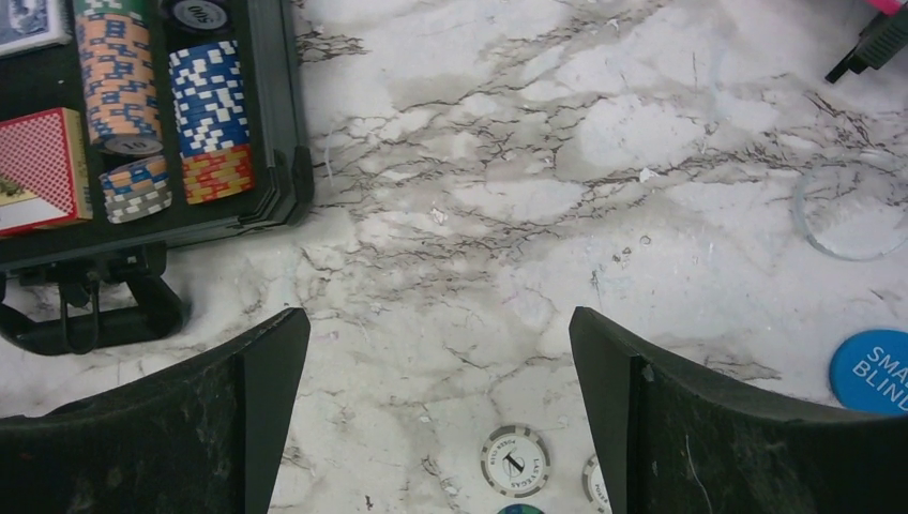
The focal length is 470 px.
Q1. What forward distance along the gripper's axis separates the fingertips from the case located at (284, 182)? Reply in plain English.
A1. Something like 0.113 m.

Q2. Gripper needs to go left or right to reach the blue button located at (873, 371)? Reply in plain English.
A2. My answer: right.

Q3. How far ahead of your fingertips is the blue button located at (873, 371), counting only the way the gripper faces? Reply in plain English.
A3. Estimated 0.027 m.

